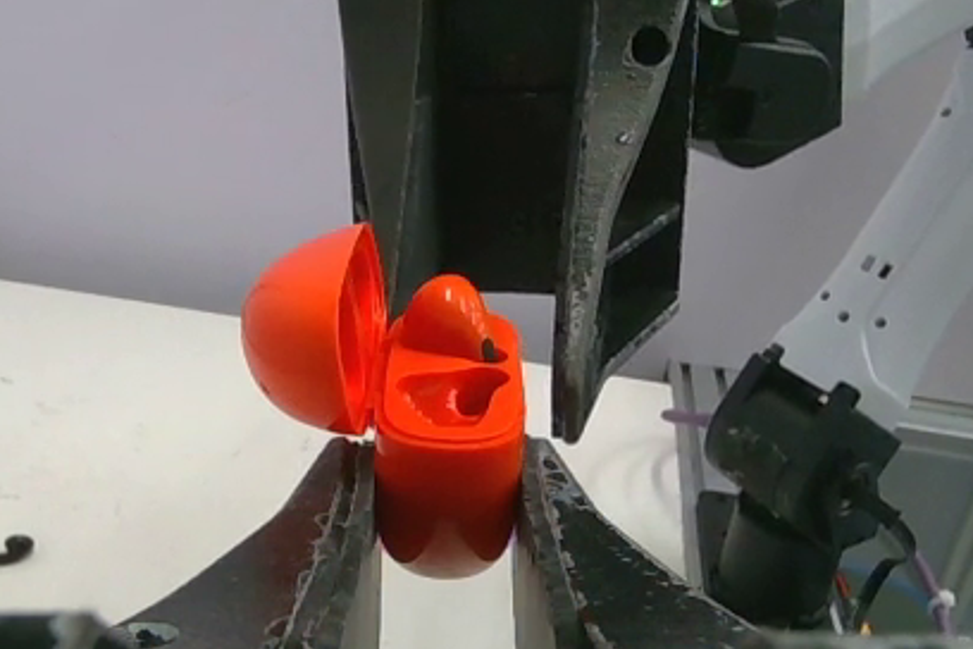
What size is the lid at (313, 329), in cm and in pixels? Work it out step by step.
Physical size ≈ 2.6 cm
Edges: (313, 242), (313, 425)
Apparent size = 425 - 242 = 183 px
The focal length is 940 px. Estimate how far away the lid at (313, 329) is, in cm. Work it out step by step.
Depth = focal length * physical size / apparent size = 940 * 2.6 / 183 = 13.4 cm
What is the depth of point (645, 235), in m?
0.205
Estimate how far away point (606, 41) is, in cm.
18.3
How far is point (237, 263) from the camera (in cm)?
85.1
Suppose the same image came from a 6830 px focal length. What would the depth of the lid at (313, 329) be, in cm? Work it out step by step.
Depth = focal length * physical size / apparent size = 6830 * 2.6 / 183 = 97.0 cm
